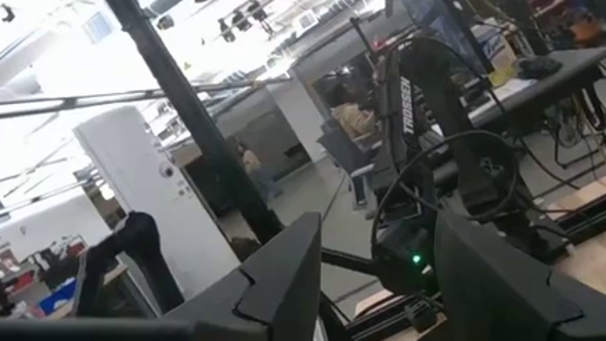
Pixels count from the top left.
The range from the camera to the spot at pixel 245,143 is 16 ft.
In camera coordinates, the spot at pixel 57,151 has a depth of 15 ft.
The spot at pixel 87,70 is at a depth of 14 ft.
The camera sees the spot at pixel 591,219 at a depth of 2 ft.
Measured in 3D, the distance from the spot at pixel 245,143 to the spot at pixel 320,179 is 3 ft.
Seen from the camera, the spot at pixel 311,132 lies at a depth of 16 ft.
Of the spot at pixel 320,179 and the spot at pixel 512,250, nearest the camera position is the spot at pixel 512,250.
